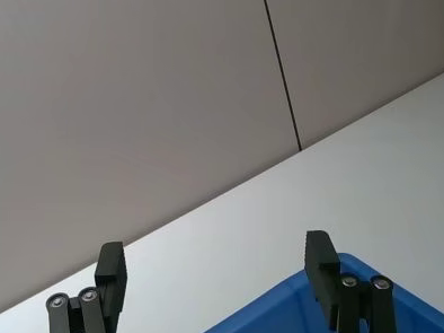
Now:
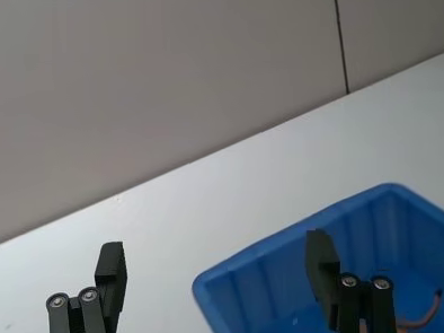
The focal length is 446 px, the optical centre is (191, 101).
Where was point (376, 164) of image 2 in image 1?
[330, 225]
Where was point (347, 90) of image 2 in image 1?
[299, 147]
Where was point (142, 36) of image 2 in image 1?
[86, 113]
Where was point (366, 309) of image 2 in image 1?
on the gripper
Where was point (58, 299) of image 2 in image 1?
on the gripper
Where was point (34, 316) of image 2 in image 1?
out of view
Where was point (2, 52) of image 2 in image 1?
out of view
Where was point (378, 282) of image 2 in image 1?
on the gripper
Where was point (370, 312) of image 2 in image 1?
on the gripper
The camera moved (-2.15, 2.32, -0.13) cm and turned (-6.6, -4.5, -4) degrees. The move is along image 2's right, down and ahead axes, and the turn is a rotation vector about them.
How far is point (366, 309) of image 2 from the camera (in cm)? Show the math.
In image 1: it moves with the camera, so can't triangulate
Depth by eye ≈ 15.0 cm
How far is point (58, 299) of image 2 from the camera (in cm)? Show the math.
In image 1: it moves with the camera, so can't triangulate
Depth by eye ≈ 15.5 cm
